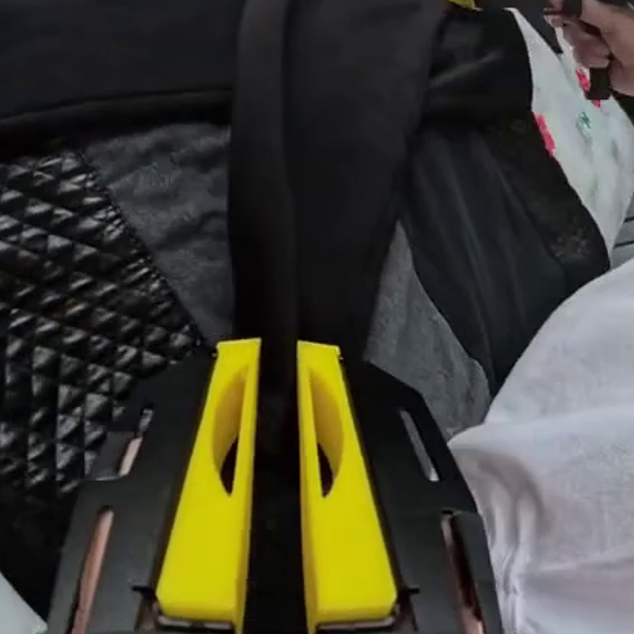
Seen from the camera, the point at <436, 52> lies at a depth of 30.7 centimeters.
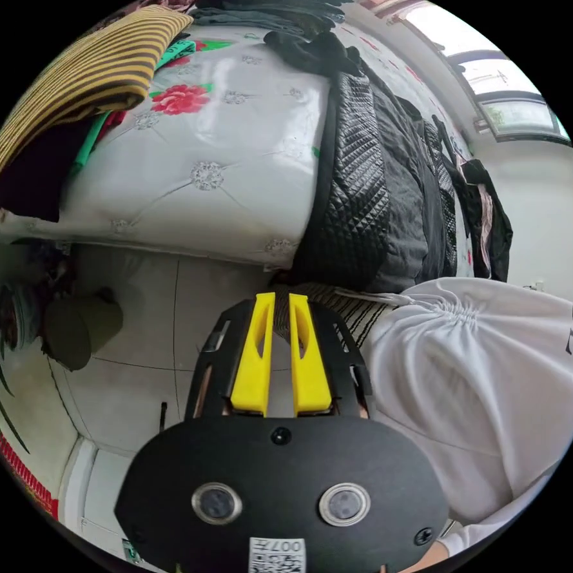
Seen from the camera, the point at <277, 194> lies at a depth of 18.7 centimeters.
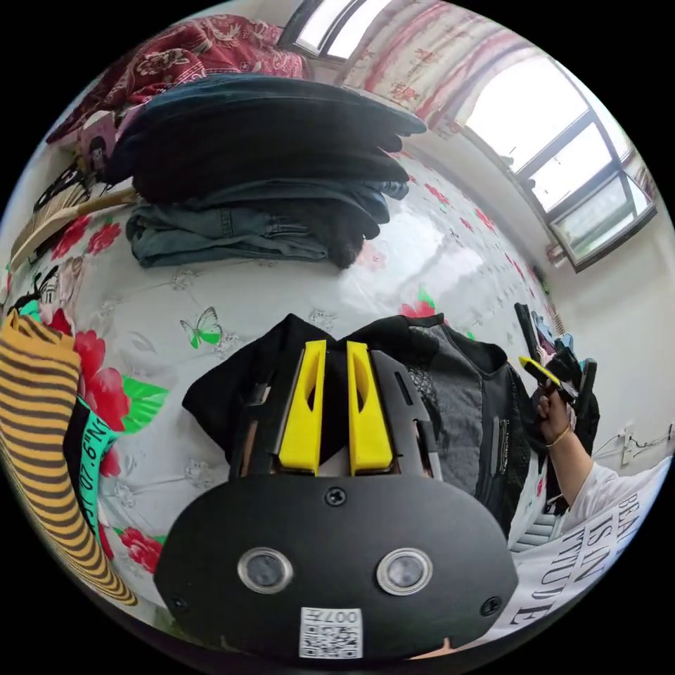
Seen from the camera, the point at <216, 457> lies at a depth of 15.6 centimeters.
